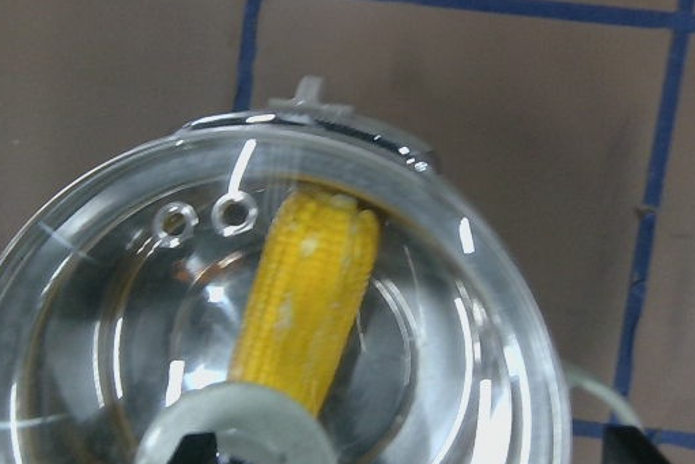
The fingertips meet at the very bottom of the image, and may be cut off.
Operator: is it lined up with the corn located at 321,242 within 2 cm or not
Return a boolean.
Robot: false
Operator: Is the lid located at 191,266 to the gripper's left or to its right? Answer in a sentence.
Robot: To reach the lid located at 191,266, the hand has to go left.
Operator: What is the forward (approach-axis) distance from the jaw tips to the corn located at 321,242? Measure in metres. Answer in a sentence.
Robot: The forward distance from the fingertips along the gripper's axis to the corn located at 321,242 is 0.120 m.
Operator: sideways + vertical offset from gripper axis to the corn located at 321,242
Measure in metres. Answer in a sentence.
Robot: To center the corn located at 321,242 on the tool axis, the gripper moves 0.029 m left and 0.036 m up.
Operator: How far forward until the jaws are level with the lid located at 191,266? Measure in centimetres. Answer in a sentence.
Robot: The gripper's remaining advance to be level with the lid located at 191,266 is 16.2 cm.
